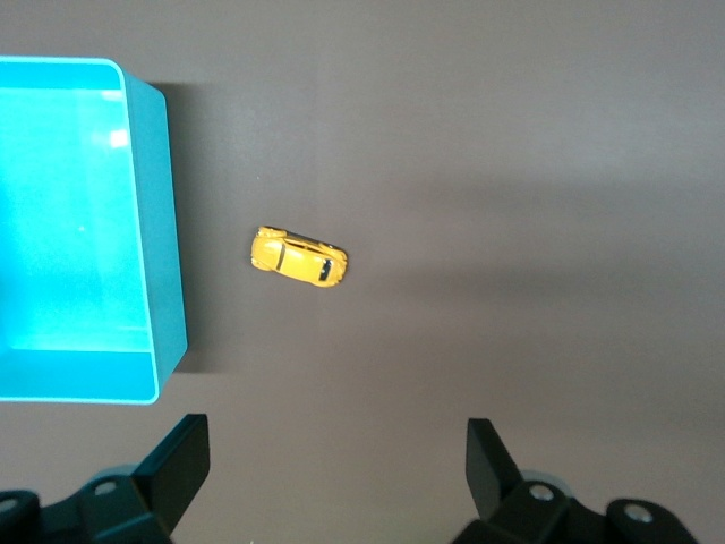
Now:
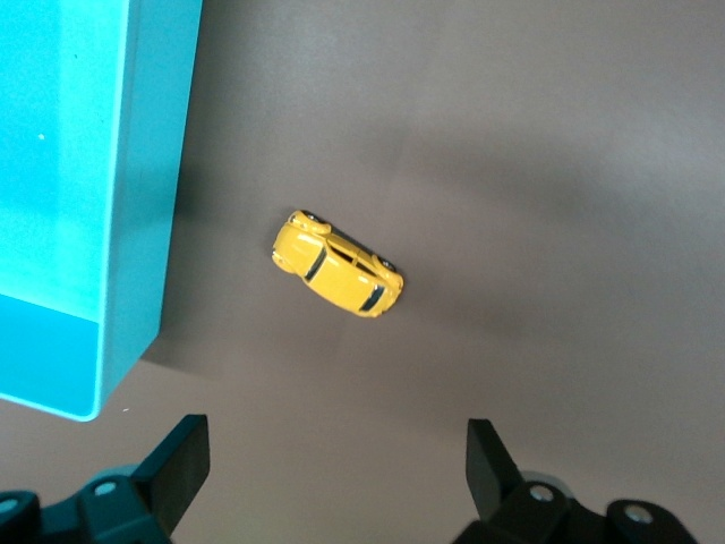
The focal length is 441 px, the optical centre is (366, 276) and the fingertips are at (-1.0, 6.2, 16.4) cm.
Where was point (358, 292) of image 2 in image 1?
[314, 268]
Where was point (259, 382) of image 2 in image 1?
[268, 364]
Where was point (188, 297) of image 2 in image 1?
[202, 313]
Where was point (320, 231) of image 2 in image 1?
[278, 235]
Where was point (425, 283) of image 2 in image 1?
[363, 255]
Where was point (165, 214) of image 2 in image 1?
[174, 261]
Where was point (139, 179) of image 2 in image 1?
[155, 244]
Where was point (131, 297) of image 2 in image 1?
[165, 320]
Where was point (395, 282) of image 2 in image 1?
[339, 256]
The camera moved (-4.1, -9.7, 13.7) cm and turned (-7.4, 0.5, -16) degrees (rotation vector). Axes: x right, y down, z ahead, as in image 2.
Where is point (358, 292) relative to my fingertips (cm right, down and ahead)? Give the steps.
In image 1: (314, 268)
Lens distortion: small
Corrected for the turn = (314, 268) rotated by (7.4, -0.5, 16) degrees = (322, 196)
Parallax in y = 196 - 292 = -96 px
Pixels from centre = 196 - 276 = -80 px
Depth = (focal length · move down - pixels from centre · move ahead) / parallax = (441 · (-9.7) - (-80) · 13.7) / (-96) = (-4277.7 - (-1096)) / (-96) = -3181.7 / (-96) = 33.1 cm
Right of the camera = (x - centre x) · depth / focal length = (358 - 366) · 33.1 / 441 = -0.6 cm
Down from the camera = (y - centre y) · depth / focal length = (292 - 276) · 33.1 / 441 = 1.2 cm
From the fingertips = (right, down, depth) - fingertips = (-0.6, 1.2, 33.1) - (-1.0, 6.2, 16.4) = (0.4, -5.0, 16.7) cm
Between the fingers? no
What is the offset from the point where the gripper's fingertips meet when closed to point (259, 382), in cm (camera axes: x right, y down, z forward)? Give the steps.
In image 1: (268, 364)
Lens distortion: small
Corrected for the turn = (268, 364) rotated by (7.4, -0.5, 16) degrees = (253, 276)
Parallax in y = 276 - 382 = -106 px
Pixels from centre = 276 - 276 = 0 px
Depth = (focal length · move down - pixels from centre · move ahead) / parallax = (441 · (-9.7) - 0 · 13.7) / (-106) = (-4277.7 - 0) / (-106) = -4277.7 / (-106) = 40.4 cm
Right of the camera = (x - centre x) · depth / focal length = (259 - 366) · 40.4 / 441 = -9.8 cm
Down from the camera = (y - centre y) · depth / focal length = (382 - 276) · 40.4 / 441 = 9.7 cm
From the fingertips = (right, down, depth) - fingertips = (-9.8, 9.7, 40.4) - (-1.0, 6.2, 16.4) = (-8.8, 3.5, 24.0) cm
Between the fingers? no
